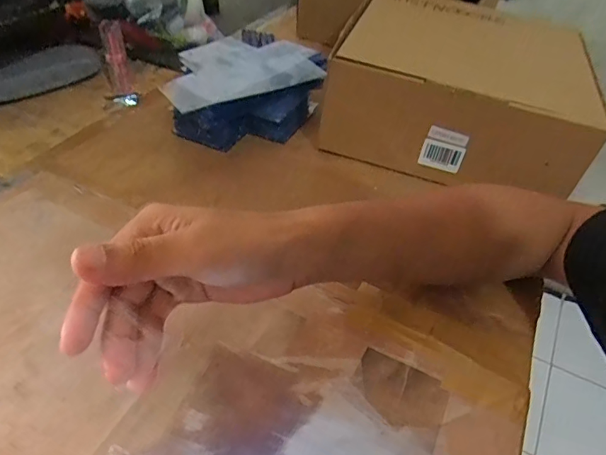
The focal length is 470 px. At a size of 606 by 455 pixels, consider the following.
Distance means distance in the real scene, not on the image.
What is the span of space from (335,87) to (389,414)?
1.025ft

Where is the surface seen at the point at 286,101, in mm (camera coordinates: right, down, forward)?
(-17, -137, 508)

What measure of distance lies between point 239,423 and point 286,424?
2.9cm

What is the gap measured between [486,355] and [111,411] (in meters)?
0.260

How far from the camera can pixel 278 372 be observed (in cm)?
31.1

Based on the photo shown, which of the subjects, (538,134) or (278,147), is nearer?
(538,134)

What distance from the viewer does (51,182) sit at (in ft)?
1.506

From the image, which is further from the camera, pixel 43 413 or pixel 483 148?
pixel 483 148

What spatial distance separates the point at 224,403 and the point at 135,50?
1.883 ft

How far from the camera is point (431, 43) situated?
2.239ft

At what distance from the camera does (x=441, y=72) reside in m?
0.753

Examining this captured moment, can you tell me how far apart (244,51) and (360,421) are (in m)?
0.429

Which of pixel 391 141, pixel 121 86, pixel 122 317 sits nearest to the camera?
pixel 122 317

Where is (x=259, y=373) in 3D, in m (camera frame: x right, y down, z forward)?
(-0.029, 0.097, 0.310)

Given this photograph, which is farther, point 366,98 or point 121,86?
point 121,86

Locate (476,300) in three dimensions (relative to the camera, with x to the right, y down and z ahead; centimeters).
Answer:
(14.2, 6.0, 38.1)

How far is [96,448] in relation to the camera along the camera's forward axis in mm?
272

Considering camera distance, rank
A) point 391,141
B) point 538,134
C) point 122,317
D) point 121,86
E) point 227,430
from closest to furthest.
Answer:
point 122,317 → point 227,430 → point 538,134 → point 391,141 → point 121,86

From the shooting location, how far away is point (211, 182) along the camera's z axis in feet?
1.559

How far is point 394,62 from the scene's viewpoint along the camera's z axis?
2.473ft

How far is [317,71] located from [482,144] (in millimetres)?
198

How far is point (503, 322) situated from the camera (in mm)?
372

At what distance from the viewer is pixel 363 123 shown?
0.484 meters
